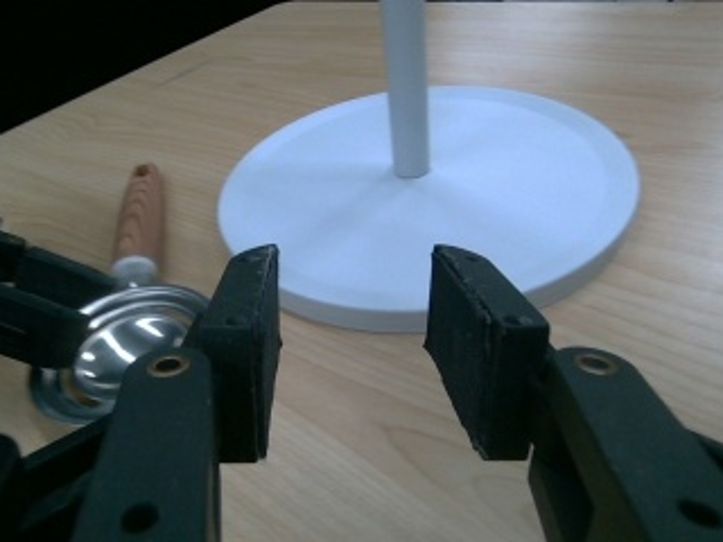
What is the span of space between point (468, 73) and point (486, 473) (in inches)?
12.03

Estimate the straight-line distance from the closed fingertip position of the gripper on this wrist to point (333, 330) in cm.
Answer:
8.6

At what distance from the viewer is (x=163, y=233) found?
26.4cm

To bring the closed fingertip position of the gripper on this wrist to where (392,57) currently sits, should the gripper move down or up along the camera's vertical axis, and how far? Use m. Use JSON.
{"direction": "up", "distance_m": 0.102}

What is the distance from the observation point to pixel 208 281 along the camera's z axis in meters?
0.23

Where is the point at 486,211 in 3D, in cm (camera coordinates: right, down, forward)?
(5.6, -2.7, 22.5)

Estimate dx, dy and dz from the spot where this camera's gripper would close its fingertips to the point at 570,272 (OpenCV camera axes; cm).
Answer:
(7.8, -0.8, 7.8)

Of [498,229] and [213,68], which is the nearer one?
[498,229]

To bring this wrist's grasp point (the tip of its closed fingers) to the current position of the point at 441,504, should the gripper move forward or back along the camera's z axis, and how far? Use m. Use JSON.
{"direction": "forward", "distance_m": 0.029}

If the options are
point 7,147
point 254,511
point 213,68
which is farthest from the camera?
point 213,68

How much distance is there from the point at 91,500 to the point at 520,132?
26.8 centimetres

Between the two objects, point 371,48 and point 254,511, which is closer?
point 254,511

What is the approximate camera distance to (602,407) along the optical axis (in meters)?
0.07

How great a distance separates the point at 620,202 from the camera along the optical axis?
21.8cm

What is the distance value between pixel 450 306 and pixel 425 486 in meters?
0.08

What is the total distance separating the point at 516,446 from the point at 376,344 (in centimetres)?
10.7

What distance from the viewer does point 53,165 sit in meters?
0.36

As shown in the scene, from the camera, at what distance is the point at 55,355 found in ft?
0.56

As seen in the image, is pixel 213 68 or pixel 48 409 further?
pixel 213 68

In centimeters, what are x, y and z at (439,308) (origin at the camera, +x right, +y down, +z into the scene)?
(1.6, 0.8, 10.1)

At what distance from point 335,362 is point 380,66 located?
301 millimetres

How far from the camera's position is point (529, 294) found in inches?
7.32

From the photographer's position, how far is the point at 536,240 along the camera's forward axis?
206 millimetres

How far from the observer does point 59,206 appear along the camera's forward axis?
0.31 meters

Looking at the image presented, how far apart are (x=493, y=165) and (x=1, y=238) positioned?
0.23 meters

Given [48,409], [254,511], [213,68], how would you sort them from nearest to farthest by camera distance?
[254,511] < [48,409] < [213,68]

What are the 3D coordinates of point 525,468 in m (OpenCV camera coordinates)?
(0.048, 0.058, 0.147)
